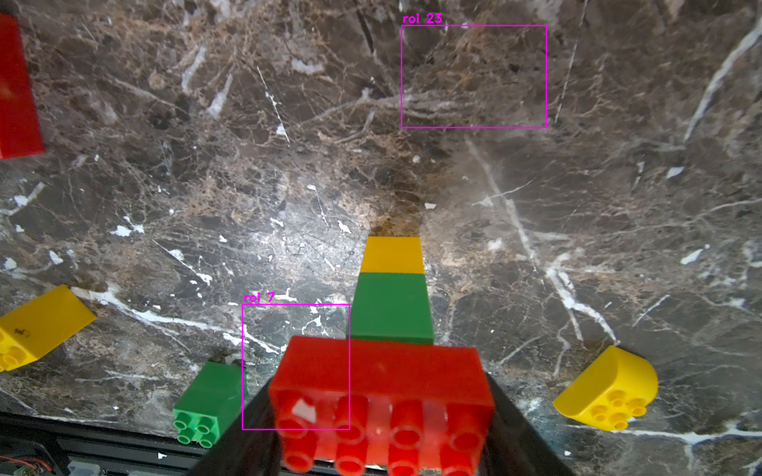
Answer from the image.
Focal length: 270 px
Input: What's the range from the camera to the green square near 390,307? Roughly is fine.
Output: 11 cm.
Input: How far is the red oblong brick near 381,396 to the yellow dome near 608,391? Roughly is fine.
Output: 19 cm.
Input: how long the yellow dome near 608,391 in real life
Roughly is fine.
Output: 6 cm.
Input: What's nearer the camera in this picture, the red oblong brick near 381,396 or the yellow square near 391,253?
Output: The red oblong brick.
